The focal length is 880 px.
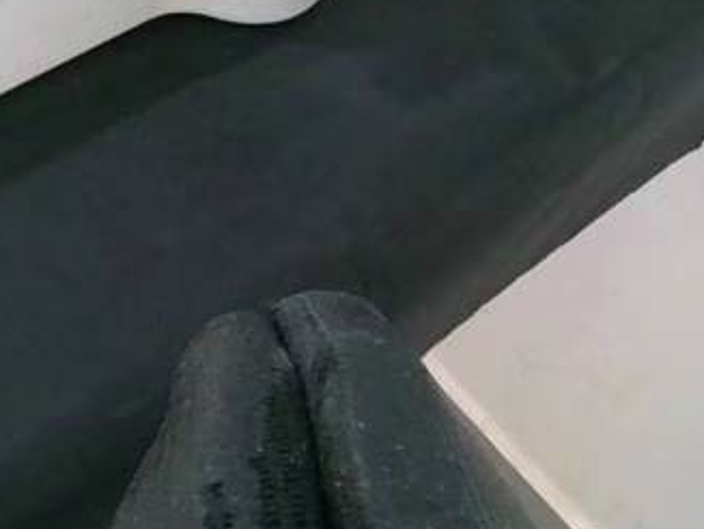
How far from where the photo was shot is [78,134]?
19.7cm

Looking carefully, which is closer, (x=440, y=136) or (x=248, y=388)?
(x=248, y=388)

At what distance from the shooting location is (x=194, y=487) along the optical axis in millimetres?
64

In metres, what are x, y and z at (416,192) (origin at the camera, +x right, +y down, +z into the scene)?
(0.015, -0.017, 0.219)

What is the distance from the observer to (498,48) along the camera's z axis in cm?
25.3

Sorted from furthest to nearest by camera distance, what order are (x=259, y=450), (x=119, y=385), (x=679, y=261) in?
(x=679, y=261) > (x=119, y=385) > (x=259, y=450)

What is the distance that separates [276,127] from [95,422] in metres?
0.086

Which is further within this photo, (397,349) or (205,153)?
(205,153)

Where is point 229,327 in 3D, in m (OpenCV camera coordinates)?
(-0.012, 0.006, 0.085)

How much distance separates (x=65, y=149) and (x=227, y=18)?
2.39 inches

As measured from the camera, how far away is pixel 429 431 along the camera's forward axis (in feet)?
0.237

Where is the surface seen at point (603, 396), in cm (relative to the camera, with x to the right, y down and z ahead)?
(23.0, 12.4, 86.8)

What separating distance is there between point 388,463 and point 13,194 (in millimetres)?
142

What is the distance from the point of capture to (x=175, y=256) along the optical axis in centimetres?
19.0

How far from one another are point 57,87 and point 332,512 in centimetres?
16.4

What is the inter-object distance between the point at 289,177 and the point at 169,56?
1.77 inches

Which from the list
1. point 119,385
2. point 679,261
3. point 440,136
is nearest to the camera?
point 119,385

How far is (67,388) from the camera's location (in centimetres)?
17.0

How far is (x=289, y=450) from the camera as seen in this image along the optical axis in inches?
2.74

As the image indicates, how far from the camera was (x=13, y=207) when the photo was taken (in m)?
0.183

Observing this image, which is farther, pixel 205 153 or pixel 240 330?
pixel 205 153

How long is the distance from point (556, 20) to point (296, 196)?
0.108 m

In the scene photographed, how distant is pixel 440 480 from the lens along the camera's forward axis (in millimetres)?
67
